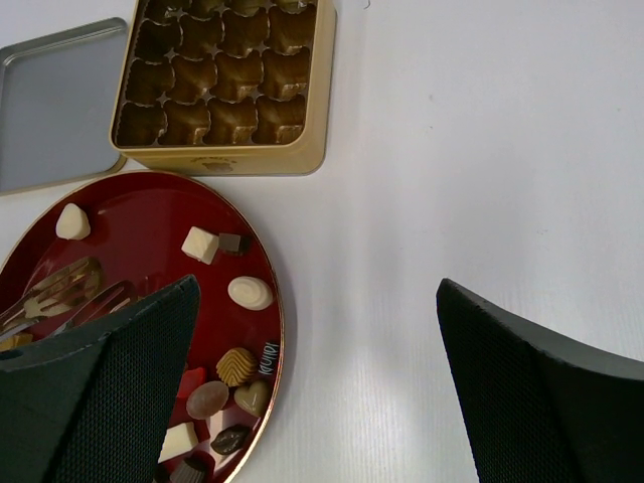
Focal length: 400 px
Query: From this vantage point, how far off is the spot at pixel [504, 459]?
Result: about 9.5 centimeters
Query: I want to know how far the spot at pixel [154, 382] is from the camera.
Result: about 11.1 centimeters
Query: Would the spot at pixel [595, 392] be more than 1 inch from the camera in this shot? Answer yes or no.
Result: yes
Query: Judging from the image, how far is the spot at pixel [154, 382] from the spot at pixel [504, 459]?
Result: about 9.5 centimeters
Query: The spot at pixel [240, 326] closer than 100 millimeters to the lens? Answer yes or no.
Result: no
